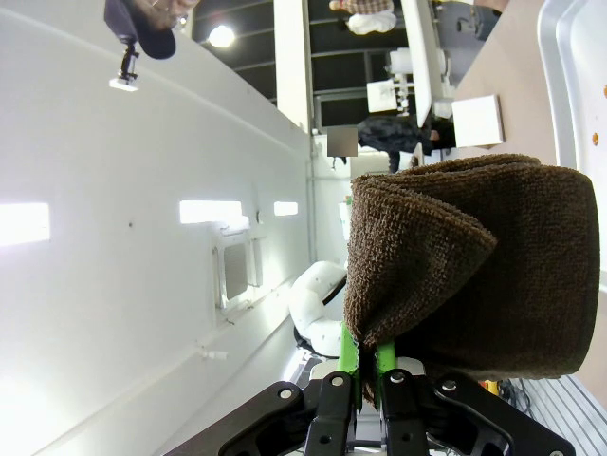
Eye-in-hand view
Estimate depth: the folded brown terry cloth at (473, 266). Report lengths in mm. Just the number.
105
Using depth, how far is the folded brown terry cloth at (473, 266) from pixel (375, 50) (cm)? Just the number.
652.3
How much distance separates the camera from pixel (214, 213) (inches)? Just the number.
119.2
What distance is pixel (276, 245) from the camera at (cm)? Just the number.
448.9
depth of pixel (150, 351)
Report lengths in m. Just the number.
2.084
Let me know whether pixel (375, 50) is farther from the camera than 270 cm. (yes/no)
yes
